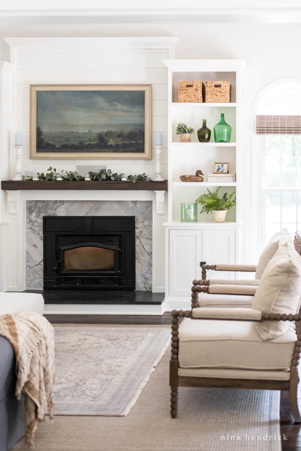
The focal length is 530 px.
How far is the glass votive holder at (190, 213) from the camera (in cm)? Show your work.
Edge pixels: (189, 202), (189, 222)
Actual span ≈ 22.8 cm
Apparent span = 222 - 202 = 20 px
Depth = focal length * actual span / apparent span = 530 * 22.8 / 20 = 604.2 cm
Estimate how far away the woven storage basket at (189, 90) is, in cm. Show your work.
Edge pixels: (177, 92), (204, 92)
Actual span ≈ 30.7 cm
Apparent span = 204 - 177 = 27 px
Depth = focal length * actual span / apparent span = 530 * 30.7 / 27 = 602.6 cm
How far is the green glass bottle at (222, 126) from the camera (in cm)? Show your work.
Edge pixels: (222, 113), (222, 142)
Actual span ≈ 34.2 cm
Apparent span = 142 - 113 = 29 px
Depth = focal length * actual span / apparent span = 530 * 34.2 / 29 = 625.0 cm
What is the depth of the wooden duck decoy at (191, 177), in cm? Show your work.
Edge pixels: (180, 176), (203, 176)
Actual span ≈ 27.1 cm
Apparent span = 203 - 180 = 23 px
Depth = focal length * actual span / apparent span = 530 * 27.1 / 23 = 624.5 cm
